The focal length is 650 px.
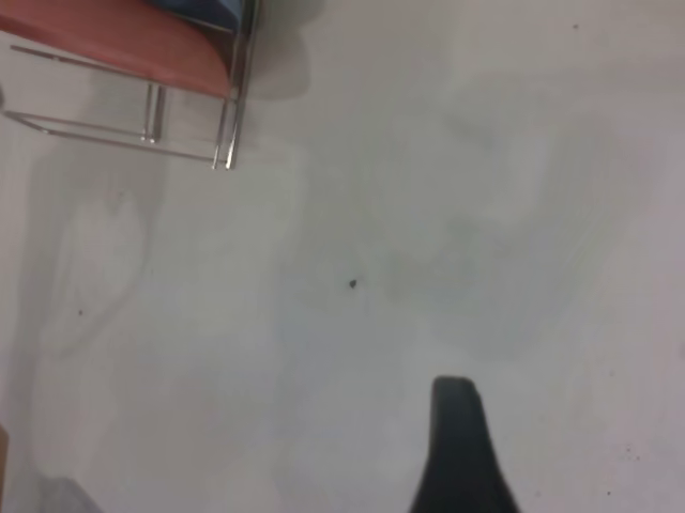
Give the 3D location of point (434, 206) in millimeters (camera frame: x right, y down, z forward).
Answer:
(43, -24, 287)

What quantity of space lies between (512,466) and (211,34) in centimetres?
25.7

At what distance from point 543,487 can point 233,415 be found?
0.189 metres

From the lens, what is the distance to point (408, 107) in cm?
29.7

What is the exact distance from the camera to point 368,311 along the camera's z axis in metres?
0.312

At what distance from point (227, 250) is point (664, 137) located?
0.791 ft

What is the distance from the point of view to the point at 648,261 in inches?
9.00

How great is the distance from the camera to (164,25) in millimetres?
296

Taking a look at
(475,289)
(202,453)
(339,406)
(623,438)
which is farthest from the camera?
(202,453)

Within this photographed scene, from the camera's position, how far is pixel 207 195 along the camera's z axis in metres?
0.399

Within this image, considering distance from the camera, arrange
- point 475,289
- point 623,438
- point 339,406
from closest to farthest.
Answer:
point 623,438
point 475,289
point 339,406

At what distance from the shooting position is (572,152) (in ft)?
0.809

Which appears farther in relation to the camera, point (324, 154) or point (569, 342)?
point (324, 154)

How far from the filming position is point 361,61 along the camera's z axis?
316 mm

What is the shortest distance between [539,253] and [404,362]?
0.269 feet

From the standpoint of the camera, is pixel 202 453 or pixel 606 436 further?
pixel 202 453

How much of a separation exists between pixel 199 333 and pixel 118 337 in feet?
0.317

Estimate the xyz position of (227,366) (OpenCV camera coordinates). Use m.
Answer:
(-0.065, 0.062, 0.385)

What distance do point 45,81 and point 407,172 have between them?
1.257ft

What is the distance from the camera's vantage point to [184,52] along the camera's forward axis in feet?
1.018

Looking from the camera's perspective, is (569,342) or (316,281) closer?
(569,342)

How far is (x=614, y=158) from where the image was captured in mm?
236

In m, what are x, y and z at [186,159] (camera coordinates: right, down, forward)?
(-0.095, -0.065, 0.412)
